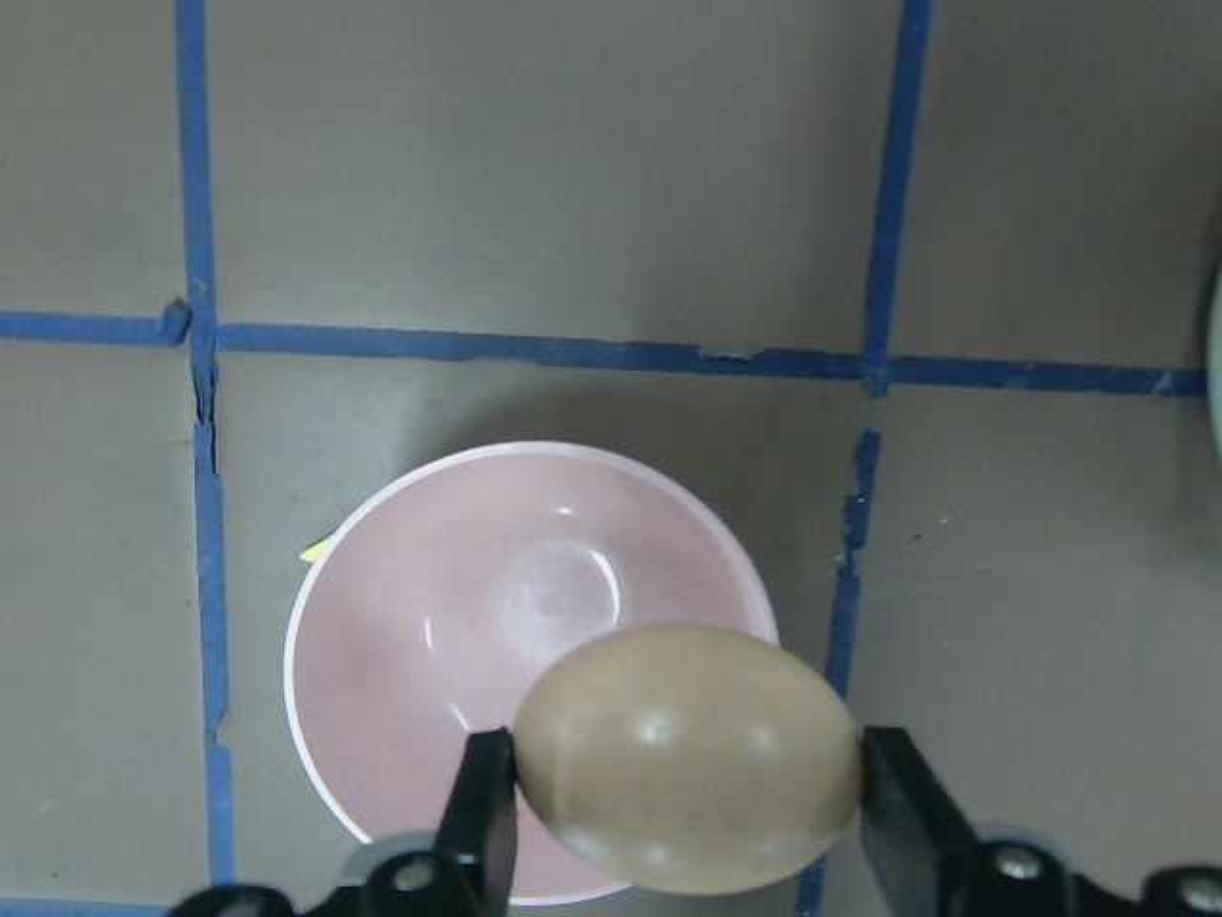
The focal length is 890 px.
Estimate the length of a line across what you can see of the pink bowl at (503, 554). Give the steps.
Actual span: about 13.8 cm
Edges: (290, 722), (696, 500)
Span in the image = sqrt((696 - 290)^2 + (722 - 500)^2) = 463 px
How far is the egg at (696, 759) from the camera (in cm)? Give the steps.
Actual span: about 5.6 cm
Edges: (516, 759), (860, 759)
Span in the image = 860 - 516 = 344 px
Distance from the camera = focal length * actual span / span in the image = 890 * 5.6 / 344 = 14.5 cm
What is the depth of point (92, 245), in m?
0.30
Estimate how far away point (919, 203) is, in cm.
30.2
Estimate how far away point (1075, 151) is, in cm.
29.9
